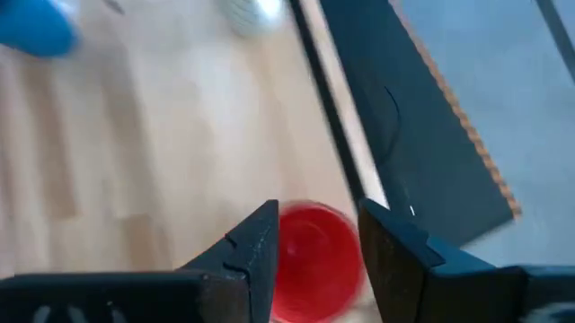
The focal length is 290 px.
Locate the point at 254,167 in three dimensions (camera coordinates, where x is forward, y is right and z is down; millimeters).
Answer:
(316, -41, 6)

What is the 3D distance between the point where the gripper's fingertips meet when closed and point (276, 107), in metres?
0.232

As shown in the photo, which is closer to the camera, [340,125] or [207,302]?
[207,302]

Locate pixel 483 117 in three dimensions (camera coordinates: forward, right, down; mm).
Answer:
(1217, 801, -184)

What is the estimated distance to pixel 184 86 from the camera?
32.9 cm

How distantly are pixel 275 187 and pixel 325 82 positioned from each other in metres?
0.138

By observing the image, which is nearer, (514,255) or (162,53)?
(162,53)

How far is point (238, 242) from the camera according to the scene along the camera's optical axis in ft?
0.231

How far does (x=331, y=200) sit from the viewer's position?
31.1 cm

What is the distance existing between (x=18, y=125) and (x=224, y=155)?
0.282 m

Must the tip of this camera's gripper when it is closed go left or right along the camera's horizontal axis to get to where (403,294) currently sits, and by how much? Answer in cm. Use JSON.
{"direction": "right", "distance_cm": 1.6}

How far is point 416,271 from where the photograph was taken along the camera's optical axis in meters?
0.065

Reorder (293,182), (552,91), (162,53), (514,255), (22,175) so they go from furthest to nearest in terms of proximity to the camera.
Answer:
1. (552,91)
2. (514,255)
3. (22,175)
4. (162,53)
5. (293,182)

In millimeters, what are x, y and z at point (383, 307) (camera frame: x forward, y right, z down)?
(83, 26, 42)

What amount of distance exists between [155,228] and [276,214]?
311mm

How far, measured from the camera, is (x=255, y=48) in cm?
33.6

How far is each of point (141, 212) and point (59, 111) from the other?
0.171 m

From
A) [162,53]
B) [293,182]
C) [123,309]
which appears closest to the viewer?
[123,309]

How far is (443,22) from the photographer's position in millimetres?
1284

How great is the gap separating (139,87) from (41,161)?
166 mm

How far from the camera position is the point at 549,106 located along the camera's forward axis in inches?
48.01

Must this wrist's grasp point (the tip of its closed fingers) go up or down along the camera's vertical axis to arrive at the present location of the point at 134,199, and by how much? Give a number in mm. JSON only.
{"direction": "down", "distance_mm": 28}

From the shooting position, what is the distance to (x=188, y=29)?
33.9 cm

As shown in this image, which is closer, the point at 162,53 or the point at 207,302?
the point at 207,302

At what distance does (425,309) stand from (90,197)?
0.404 metres

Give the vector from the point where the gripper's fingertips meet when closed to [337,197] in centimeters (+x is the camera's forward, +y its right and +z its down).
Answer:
(20.3, 3.7, 2.0)

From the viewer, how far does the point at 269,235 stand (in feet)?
0.256
